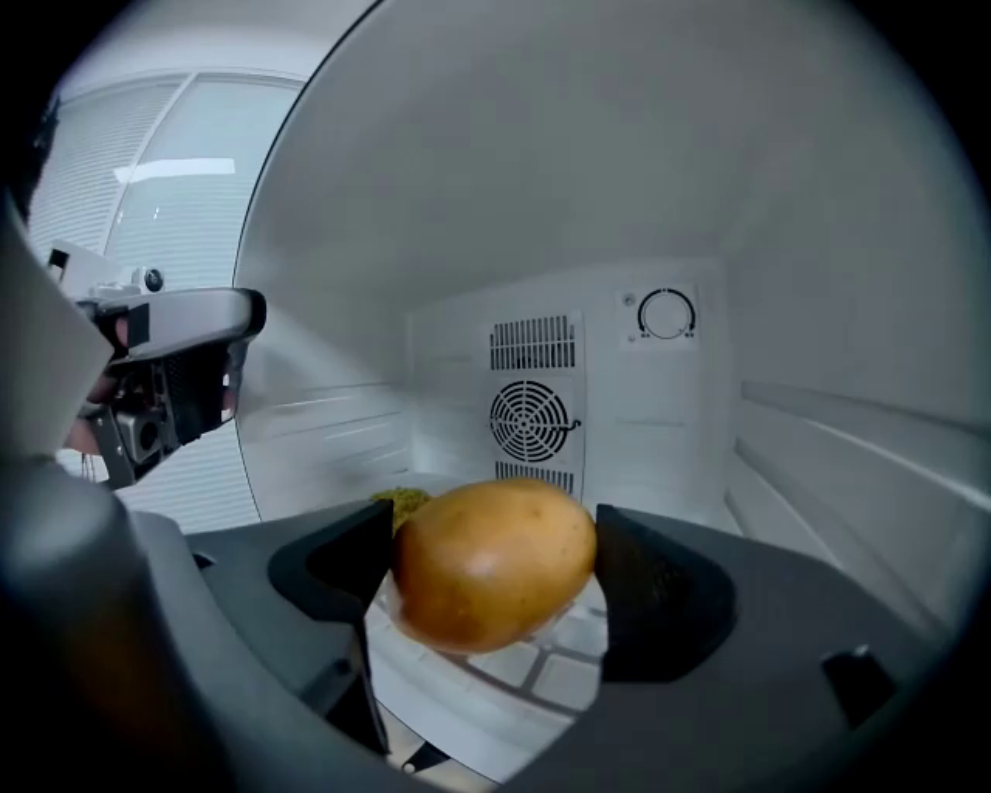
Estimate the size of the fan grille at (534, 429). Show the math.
Physical size ≈ 8.1 cm
Edges: (503, 387), (553, 454)
Apparent size = sqrt((553 - 503)^2 + (454 - 387)^2) = 84 px
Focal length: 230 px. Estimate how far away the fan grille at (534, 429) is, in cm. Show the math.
Distance from the camera = focal length * physical size / apparent size = 230 * 8.1 / 84 = 22.2 cm
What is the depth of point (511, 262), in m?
0.18
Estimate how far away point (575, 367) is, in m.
0.20
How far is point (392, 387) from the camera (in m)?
0.29
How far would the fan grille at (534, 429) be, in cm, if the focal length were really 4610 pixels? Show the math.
Distance from the camera = focal length * physical size / apparent size = 4610 * 8.1 / 84 = 444.5 cm
